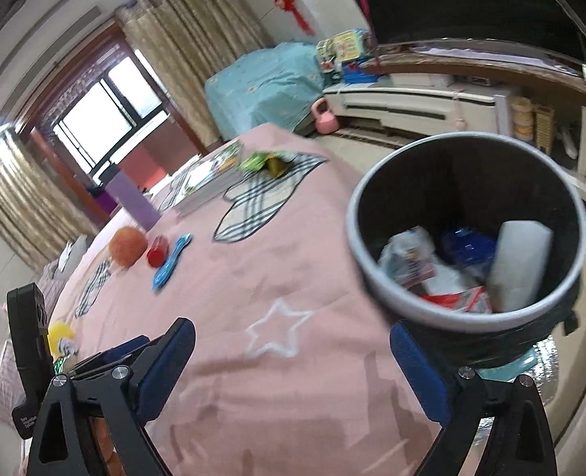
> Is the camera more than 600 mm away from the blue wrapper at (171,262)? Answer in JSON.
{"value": false}
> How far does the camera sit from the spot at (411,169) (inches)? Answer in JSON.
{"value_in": 9.0}
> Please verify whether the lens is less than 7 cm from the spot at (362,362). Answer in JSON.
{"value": false}
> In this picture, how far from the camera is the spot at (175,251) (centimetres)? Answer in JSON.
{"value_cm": 35.8}
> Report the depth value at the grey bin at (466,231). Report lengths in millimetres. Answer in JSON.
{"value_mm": 240}
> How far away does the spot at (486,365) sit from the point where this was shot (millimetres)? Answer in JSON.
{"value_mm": 106}
